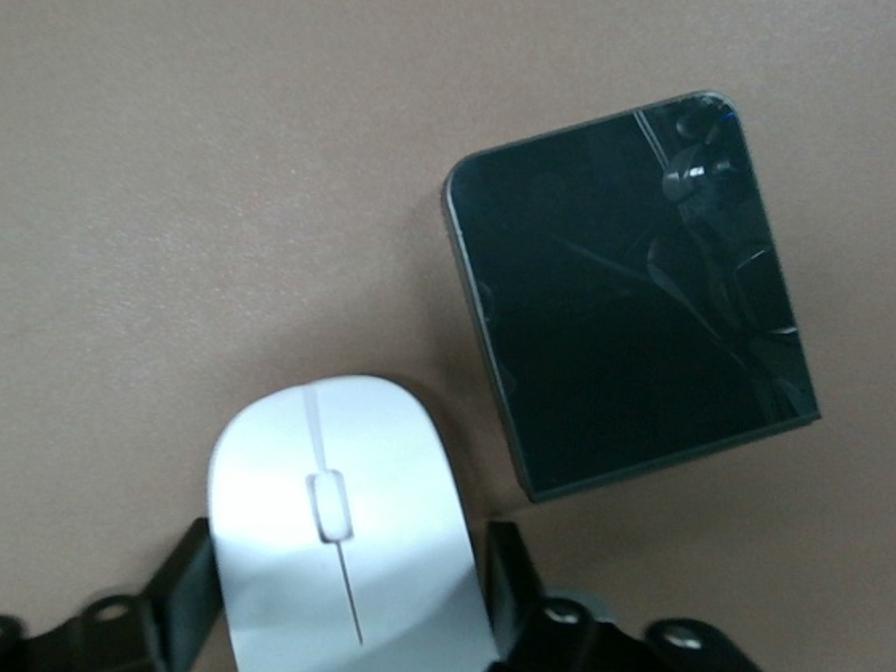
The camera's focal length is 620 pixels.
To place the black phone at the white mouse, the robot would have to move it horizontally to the left in the image.
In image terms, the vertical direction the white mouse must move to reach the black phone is up.
